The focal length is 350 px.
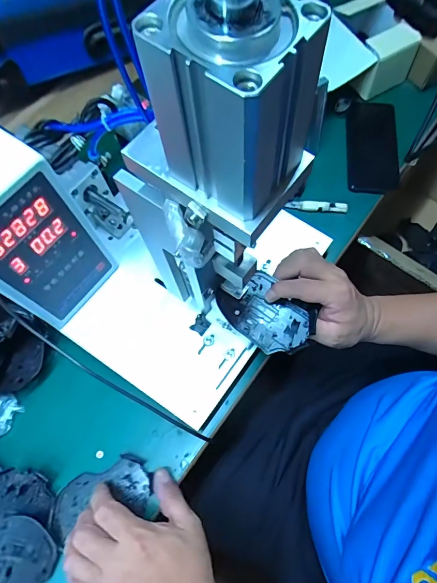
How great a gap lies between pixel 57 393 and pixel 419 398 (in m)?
0.419

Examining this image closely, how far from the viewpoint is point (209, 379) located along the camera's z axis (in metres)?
0.406

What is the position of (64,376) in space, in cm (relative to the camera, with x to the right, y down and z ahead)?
(-18.5, 10.8, 44.5)

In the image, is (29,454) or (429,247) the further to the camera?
(429,247)

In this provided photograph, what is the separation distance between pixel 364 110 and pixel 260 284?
1.297 feet

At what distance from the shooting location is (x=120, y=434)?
41.4 cm

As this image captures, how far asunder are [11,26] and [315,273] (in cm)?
50.1

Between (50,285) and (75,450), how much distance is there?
0.630 feet

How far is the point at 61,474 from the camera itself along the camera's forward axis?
399mm

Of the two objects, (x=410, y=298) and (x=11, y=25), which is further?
(x=11, y=25)

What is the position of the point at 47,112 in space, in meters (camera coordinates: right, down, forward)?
(-0.267, -0.276, 0.647)

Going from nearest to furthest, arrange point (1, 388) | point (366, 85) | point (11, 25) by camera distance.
point (1, 388) < point (11, 25) < point (366, 85)

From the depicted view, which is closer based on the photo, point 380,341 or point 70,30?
point 380,341

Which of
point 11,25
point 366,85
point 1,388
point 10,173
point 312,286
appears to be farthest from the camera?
point 366,85

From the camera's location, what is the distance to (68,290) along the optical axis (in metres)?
0.423

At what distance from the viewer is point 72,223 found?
38.0cm

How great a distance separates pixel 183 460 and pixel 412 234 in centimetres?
84.6

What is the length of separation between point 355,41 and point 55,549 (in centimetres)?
80.6

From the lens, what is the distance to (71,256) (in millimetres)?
400

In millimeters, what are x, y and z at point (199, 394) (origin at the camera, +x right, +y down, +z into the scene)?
(-21, 123, 404)

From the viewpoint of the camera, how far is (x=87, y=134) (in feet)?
1.472

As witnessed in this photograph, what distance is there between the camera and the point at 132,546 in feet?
1.017

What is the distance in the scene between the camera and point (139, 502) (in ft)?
1.240
